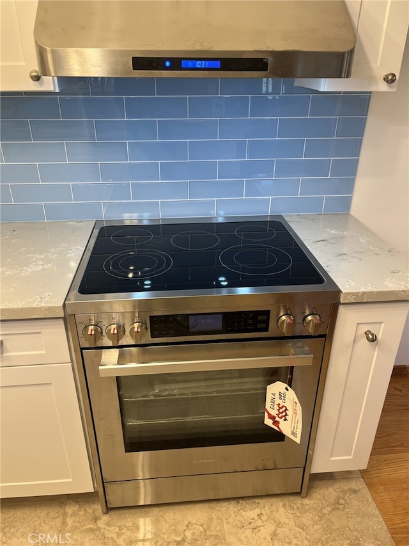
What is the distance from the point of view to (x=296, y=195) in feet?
6.00

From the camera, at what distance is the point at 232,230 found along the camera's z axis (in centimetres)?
173

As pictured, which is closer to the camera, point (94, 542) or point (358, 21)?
point (358, 21)

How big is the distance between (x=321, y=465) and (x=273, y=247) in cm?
89

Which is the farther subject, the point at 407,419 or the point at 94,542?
the point at 407,419

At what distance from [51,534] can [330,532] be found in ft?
3.52

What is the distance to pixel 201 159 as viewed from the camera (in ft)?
5.65

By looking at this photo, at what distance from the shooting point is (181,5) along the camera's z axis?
46.8 inches

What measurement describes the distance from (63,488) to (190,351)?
812mm

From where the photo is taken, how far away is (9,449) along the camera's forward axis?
4.83ft

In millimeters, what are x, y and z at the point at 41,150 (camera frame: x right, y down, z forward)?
(-654, -491, 1649)

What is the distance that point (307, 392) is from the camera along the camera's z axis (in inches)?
56.6

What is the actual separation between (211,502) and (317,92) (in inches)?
67.8

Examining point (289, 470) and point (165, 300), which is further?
point (289, 470)

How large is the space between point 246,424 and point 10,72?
1405 millimetres

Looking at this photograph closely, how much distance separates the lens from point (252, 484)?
5.37 feet

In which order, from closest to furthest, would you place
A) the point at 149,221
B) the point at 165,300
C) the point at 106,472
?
the point at 165,300 < the point at 106,472 < the point at 149,221

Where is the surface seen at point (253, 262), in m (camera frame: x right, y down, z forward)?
(0.17, -0.04, 1.45)

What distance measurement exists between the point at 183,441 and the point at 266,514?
1.64 ft

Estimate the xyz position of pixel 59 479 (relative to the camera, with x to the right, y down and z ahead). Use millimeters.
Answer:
(-551, 783, 1562)

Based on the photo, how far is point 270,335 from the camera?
1316 mm

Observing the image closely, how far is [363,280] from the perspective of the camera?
1328 millimetres

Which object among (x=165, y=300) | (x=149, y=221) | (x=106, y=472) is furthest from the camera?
(x=149, y=221)
